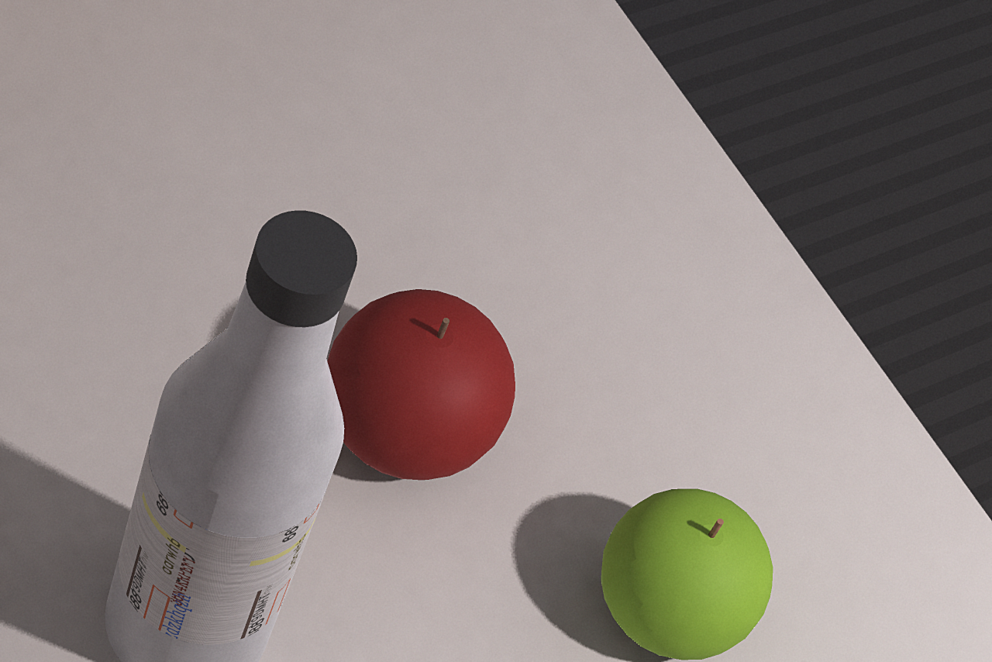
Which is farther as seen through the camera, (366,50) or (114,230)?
(366,50)

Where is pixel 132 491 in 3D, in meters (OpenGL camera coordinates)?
(-0.136, -0.060, -0.937)

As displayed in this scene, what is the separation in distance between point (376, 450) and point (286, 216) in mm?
214

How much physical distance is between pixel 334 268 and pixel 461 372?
0.202 m

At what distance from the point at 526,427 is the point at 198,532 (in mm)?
222

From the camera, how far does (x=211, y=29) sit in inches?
42.27

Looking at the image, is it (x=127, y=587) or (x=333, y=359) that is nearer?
(x=127, y=587)

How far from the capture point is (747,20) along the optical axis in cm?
230.7

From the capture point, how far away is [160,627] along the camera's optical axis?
0.861m

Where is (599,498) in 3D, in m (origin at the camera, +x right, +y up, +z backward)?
(0.041, -0.066, -0.988)

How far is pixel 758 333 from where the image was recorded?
1055 millimetres

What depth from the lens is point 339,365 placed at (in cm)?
93.5

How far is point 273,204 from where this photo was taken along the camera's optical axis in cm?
102.9

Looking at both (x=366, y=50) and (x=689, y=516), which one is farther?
(x=366, y=50)

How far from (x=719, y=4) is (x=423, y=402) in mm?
1446

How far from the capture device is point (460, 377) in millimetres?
925

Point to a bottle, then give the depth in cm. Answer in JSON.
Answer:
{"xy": [237, 460], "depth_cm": 77.7}

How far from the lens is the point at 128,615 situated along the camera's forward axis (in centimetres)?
87.3
